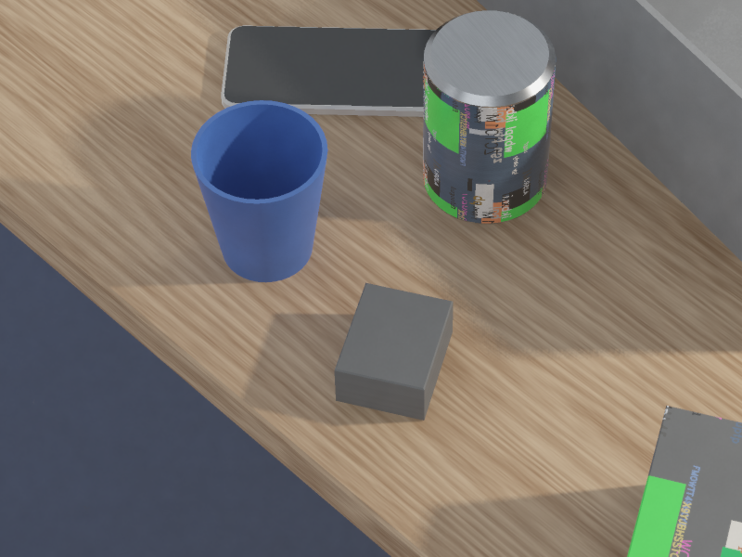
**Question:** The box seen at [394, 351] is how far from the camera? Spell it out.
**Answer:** one hundred twenty centimetres

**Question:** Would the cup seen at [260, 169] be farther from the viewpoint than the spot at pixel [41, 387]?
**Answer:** no

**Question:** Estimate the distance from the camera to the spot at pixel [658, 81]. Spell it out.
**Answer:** one hundred twenty-six centimetres

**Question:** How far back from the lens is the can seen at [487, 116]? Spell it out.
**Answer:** one hundred twenty-two centimetres

